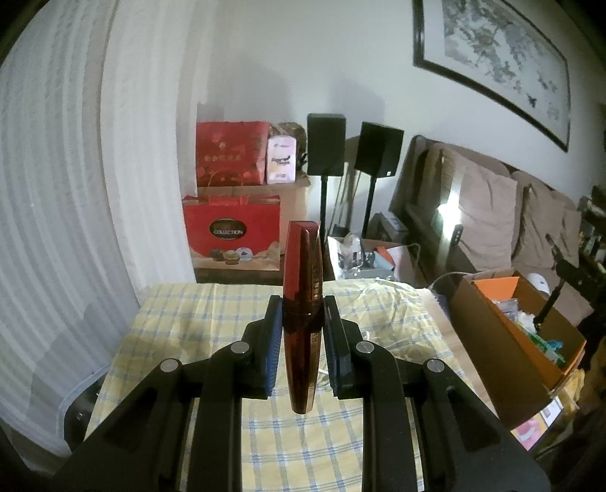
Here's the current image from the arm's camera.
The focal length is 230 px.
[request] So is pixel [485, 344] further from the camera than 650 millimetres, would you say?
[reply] no
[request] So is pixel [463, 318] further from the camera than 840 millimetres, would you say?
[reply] no
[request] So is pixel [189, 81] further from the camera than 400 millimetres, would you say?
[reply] yes
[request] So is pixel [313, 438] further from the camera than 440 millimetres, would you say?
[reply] no
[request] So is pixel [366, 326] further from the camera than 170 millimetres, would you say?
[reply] yes
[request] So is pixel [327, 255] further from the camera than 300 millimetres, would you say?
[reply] yes
